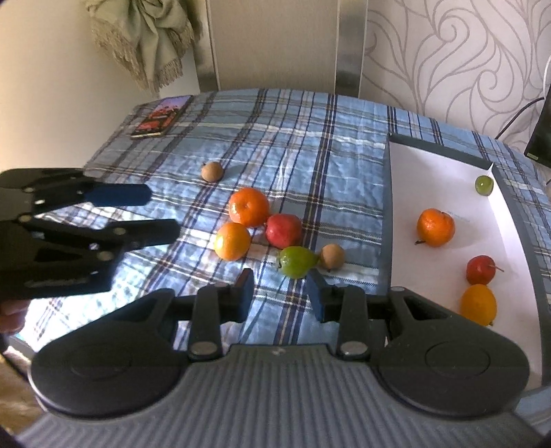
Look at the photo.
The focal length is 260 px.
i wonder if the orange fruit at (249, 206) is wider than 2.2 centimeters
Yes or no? yes
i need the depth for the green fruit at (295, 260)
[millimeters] That's 203 millimeters.
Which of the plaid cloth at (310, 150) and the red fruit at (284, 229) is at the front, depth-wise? The red fruit is closer to the camera.
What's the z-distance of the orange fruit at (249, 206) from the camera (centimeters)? It's 23.4 centimeters away.
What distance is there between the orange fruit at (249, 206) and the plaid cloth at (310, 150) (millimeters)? Roughly 150 millimeters in a straight line.
